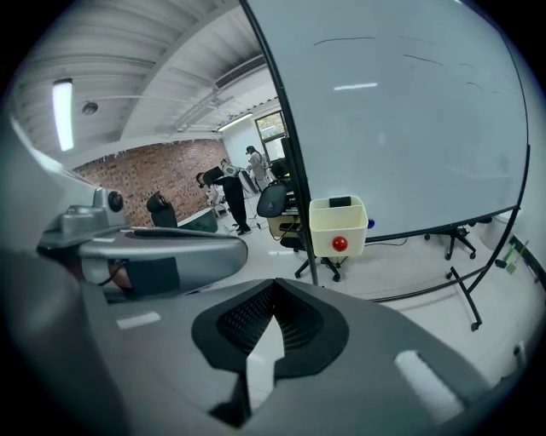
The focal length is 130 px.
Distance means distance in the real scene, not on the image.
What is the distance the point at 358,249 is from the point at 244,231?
2.105 metres

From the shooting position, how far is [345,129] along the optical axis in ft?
0.738

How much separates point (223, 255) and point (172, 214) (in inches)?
48.80

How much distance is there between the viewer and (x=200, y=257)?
0.258 feet

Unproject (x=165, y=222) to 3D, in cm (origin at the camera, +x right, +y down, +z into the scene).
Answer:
(-99.5, 6.2, 98.5)

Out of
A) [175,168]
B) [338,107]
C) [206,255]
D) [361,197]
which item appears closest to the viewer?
[206,255]

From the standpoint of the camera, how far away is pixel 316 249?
27.0 centimetres

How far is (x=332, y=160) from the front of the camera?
0.267 meters

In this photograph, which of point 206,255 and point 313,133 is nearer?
point 206,255

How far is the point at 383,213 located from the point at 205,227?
2829 mm

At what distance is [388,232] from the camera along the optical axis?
0.991 ft

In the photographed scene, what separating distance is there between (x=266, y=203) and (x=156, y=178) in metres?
3.083

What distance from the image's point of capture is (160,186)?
2.369 meters

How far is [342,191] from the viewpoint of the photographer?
294 millimetres

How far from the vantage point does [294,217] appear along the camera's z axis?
0.882m

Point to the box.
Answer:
(339,226)

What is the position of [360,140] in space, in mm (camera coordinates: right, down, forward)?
(187, -165, 224)

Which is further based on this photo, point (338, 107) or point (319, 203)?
point (319, 203)
